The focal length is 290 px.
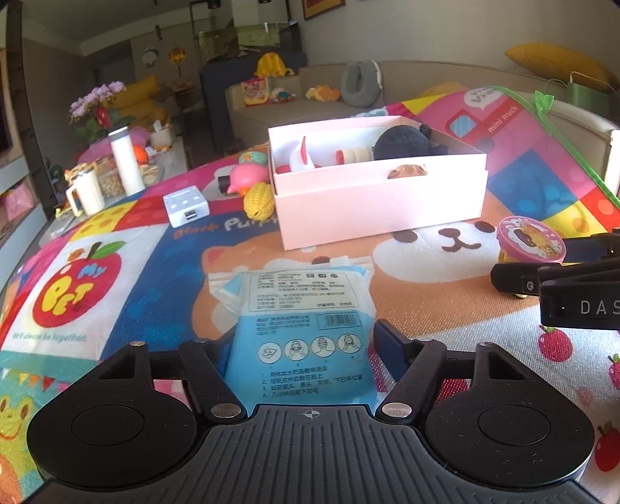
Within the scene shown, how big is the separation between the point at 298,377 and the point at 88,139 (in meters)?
1.86

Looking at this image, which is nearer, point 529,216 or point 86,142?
point 529,216

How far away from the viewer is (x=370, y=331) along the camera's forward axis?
0.378ft

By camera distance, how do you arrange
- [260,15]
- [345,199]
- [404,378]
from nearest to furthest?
[404,378], [345,199], [260,15]

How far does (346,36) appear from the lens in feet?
5.70

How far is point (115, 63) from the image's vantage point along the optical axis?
377.9cm

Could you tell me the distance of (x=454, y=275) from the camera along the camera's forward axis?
0.654ft

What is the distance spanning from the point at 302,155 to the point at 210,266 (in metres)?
0.18

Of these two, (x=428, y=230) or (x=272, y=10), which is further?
(x=272, y=10)

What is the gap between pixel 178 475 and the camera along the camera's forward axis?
3.7 centimetres

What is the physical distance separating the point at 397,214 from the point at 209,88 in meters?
2.56

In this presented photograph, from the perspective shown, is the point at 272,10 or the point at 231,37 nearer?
the point at 231,37

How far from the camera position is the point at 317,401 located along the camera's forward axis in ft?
0.31

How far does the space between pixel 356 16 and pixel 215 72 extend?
4.176 ft

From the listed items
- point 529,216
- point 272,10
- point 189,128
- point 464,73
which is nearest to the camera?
point 529,216

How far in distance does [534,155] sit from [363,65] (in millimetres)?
1415

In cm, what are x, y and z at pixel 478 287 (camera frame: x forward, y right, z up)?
(18.6, 12.2, -2.3)

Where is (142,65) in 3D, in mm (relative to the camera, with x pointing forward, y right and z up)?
(4078, -3319, 3748)

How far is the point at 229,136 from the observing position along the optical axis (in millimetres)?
2395

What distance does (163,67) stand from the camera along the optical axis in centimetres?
427.0

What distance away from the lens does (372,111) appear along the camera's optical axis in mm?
510

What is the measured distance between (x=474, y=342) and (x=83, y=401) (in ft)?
0.61

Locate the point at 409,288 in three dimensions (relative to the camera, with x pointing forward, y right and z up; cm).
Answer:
(19.5, 6.9, -2.3)
